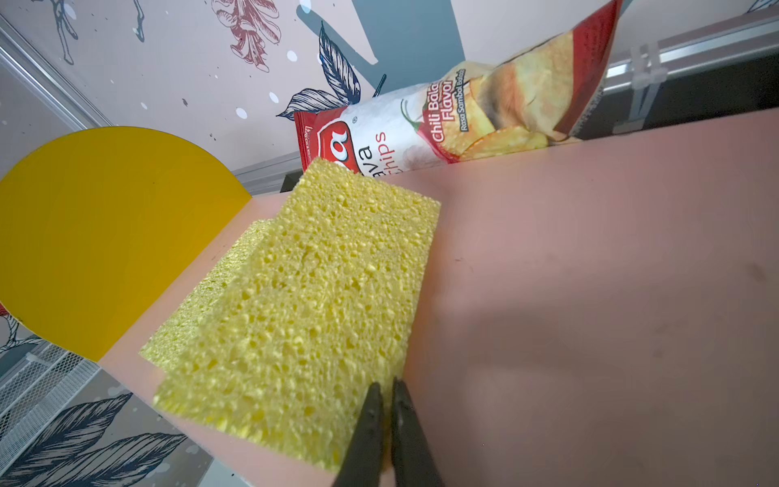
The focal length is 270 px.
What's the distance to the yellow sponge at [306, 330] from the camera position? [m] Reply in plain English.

The yellow sponge at [306, 330] appears at a camera distance of 0.099 m.

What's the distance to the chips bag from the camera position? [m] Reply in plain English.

The chips bag appears at a camera distance of 0.161 m.

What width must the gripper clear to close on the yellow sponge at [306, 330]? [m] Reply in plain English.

Width-wise, the yellow sponge at [306, 330] comes in at 0.071 m.

